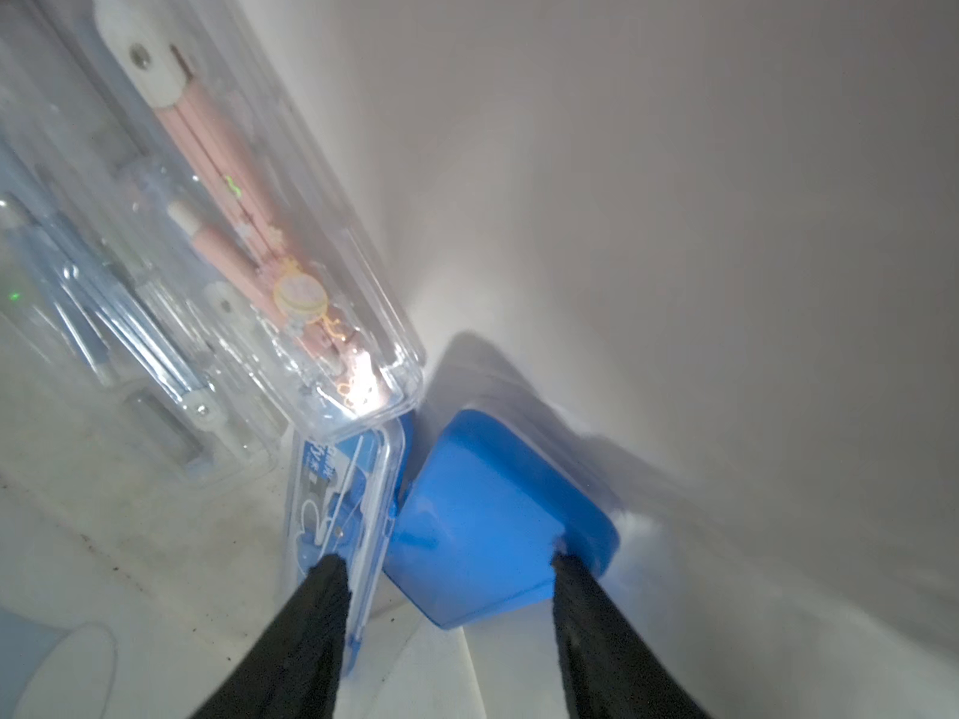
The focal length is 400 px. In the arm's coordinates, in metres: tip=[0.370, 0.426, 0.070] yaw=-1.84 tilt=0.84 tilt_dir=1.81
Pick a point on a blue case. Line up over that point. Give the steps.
Blue case: pixel (478, 516)
Where the gripper would land: (503, 523)
Offset right in the image ≈ -0.006 m
Offset up in the image ≈ -0.004 m
Image right, in the arm's axes = (cos(yaw), sin(yaw)) = (cos(-1.84), sin(-1.84)) = (-0.266, -0.964)
Image up, in the arm's axes = (-sin(yaw), cos(yaw)) = (0.964, -0.266)
Move = offset right × image right + offset up × image up = -0.006 × (-0.266, -0.964) + (-0.004) × (0.964, -0.266) = (-0.002, 0.007) m
Goal = tip + move = (0.370, 0.426) + (-0.002, 0.007) = (0.368, 0.433) m
Distance to move = √((-0.002)² + 0.007²) = 0.007 m
Lined up before moving (within 0.02 m)? 0.007 < 0.02, so yes
